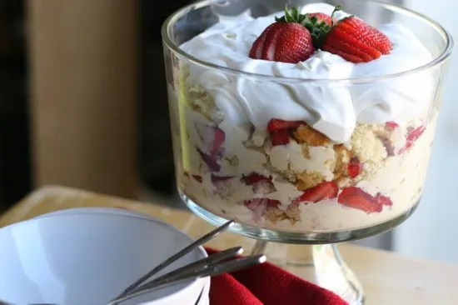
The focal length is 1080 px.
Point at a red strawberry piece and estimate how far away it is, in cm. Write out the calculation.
Position in the image: (356, 41)
Edge pixels: (326, 37), (391, 47)
Size in the image = √((391 − 326)² + (47 − 37)²) = 66 px
Physical size ≈ 4.8 cm
Depth = focal length × physical size / size in the image = 1080 × 4.8 / 66 = 78.5 cm
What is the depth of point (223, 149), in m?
0.758
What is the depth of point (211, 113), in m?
0.758
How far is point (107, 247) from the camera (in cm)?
77.6
